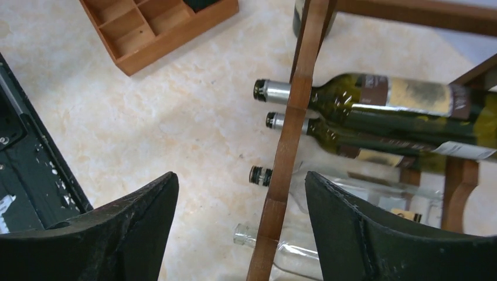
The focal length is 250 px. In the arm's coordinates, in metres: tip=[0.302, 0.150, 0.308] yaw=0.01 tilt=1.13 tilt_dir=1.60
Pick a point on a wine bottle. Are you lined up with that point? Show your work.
Wine bottle: pixel (437, 115)
Where the gripper would land if it went straight down: (251, 199)
Gap right in the picture ≈ 0.187 m
Gap up in the picture ≈ 0.072 m
Picture right, in the arm's axes = (cos(yaw), sin(yaw)) = (cos(0.01), sin(0.01)) = (1.000, 0.010)
Picture up, in the arm's axes = (-sin(yaw), cos(yaw)) = (-0.010, 1.000)
Move = gap right × picture right + gap up × picture up = 0.187 × (1.000, 0.010) + 0.072 × (-0.010, 1.000) = (0.186, 0.074) m
Goal = tip + move = (0.302, 0.150) + (0.186, 0.074) = (0.488, 0.224) m
Length of the move = √(0.186² + 0.074²) = 0.200 m
Lined up (within 0.02 m)? 0.200 ≥ 0.02, so no
